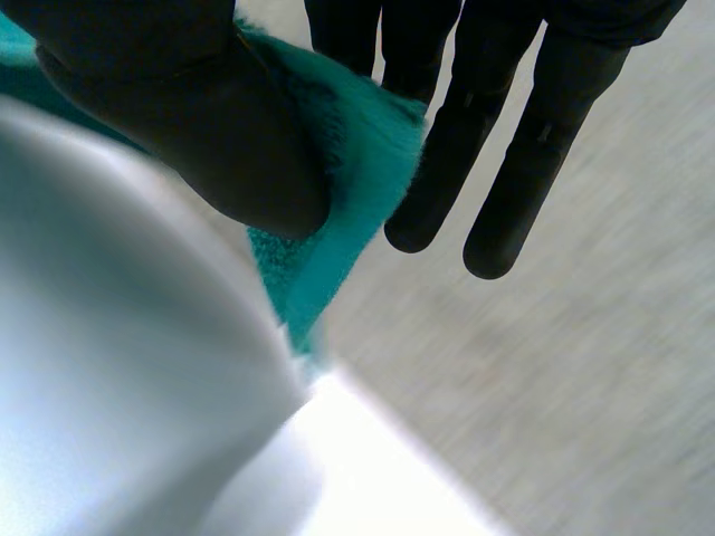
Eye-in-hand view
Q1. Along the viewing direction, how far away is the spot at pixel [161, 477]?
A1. 27.3 cm

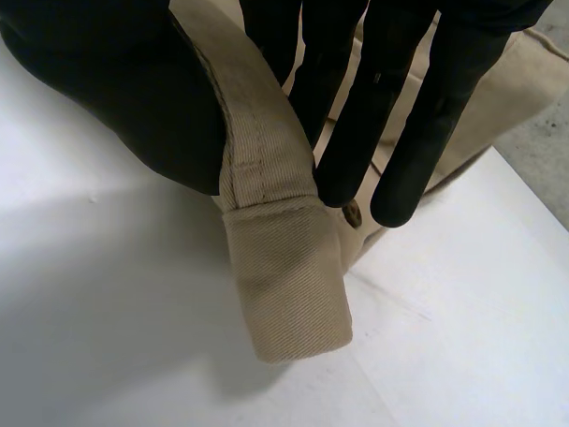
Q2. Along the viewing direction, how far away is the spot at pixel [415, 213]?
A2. 29.0 cm

